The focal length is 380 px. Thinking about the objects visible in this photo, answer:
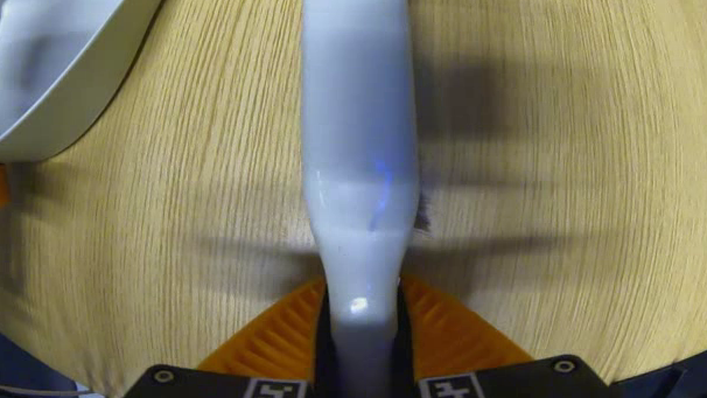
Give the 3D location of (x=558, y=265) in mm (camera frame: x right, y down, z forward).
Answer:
(89, 35, 149)

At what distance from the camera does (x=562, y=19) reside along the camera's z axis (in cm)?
14.5

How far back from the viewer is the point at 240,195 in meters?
0.158

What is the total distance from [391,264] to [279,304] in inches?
1.72

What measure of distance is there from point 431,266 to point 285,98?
100 mm

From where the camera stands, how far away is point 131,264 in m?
0.164

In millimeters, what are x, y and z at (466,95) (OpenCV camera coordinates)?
(47, -48, 150)

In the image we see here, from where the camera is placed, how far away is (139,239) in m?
0.163

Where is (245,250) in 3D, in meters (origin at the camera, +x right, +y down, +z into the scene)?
(-0.045, 0.025, 0.159)

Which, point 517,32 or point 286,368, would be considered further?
point 517,32

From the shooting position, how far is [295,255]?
15.7 centimetres

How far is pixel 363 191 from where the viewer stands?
96 millimetres

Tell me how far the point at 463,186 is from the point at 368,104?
7.5 centimetres

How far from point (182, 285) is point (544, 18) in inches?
8.66

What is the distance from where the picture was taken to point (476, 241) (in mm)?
152

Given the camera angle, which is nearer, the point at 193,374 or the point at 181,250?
the point at 193,374

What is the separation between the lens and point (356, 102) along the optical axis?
0.304 ft

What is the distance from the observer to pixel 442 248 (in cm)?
15.3

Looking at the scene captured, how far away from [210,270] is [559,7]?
0.215 m

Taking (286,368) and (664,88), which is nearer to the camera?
(286,368)

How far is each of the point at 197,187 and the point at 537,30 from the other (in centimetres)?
17.4
